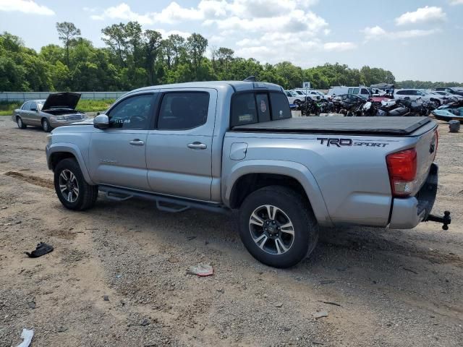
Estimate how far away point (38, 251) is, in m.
4.398
